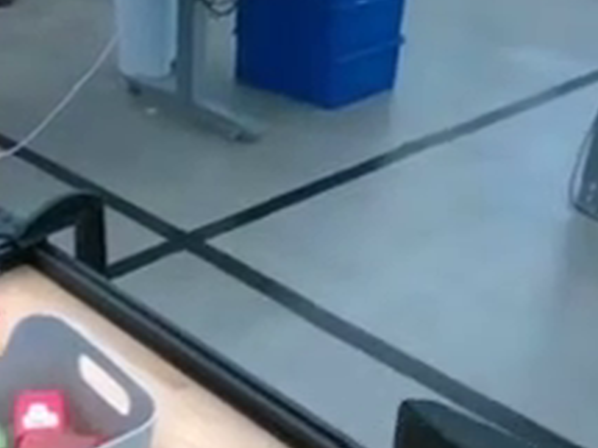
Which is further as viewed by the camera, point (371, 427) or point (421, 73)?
point (421, 73)

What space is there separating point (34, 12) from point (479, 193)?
107.99 inches

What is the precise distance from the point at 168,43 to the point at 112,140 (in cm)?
50.2

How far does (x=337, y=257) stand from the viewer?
8.338ft

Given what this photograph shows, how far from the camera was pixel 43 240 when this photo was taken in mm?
774

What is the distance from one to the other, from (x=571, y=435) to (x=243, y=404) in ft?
4.871

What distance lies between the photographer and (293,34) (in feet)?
11.566

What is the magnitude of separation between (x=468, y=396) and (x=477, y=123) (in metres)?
1.640

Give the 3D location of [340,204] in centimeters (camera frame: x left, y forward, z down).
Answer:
(-11.3, 284.2, -5.7)

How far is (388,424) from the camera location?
6.332 feet

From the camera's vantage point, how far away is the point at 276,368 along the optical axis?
2.061m

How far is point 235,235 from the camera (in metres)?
2.615

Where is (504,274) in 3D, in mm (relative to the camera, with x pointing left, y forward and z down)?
(-522, 2528, 137)

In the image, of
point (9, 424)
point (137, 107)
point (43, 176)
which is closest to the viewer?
point (9, 424)

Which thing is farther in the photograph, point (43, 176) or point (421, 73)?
point (421, 73)

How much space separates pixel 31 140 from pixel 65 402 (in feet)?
9.004

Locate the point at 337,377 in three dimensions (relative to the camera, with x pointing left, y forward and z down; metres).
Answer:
(-0.080, 2.061, 0.345)

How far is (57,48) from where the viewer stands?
409.9 centimetres

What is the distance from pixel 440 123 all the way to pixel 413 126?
0.109 m

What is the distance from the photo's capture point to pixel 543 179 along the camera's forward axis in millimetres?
3084

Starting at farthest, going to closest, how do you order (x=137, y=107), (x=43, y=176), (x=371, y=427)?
(x=137, y=107), (x=43, y=176), (x=371, y=427)

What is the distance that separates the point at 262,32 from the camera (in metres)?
3.612

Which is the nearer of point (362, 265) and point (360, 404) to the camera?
point (360, 404)
